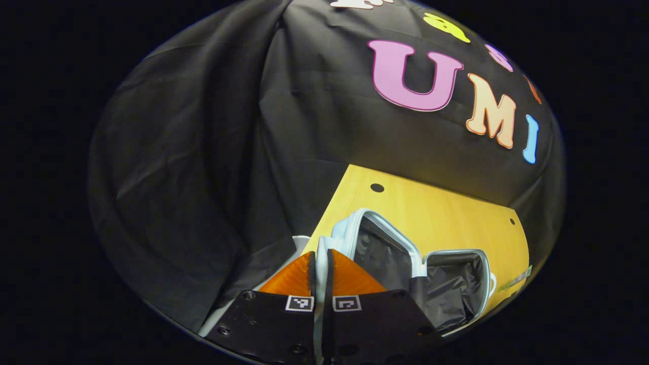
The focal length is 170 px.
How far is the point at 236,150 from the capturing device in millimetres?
470

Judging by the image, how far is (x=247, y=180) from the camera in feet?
1.826

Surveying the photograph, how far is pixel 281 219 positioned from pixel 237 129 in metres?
0.509

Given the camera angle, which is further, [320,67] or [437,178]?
[437,178]

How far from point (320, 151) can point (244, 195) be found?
348 mm

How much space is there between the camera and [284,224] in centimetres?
76.9

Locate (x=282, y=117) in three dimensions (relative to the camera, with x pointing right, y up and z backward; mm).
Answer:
(-152, 285, -539)

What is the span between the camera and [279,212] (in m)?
0.733

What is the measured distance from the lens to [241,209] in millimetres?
551

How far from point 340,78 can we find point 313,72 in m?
0.094

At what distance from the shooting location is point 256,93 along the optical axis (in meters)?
0.447

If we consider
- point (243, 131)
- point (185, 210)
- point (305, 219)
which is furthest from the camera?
point (305, 219)

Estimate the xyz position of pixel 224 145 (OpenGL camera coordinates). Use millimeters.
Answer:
(-308, 140, -421)

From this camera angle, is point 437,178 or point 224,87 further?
point 437,178

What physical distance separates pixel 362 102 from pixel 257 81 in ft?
1.219

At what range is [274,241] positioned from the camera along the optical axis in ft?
2.397

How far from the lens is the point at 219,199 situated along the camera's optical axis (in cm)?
44.8
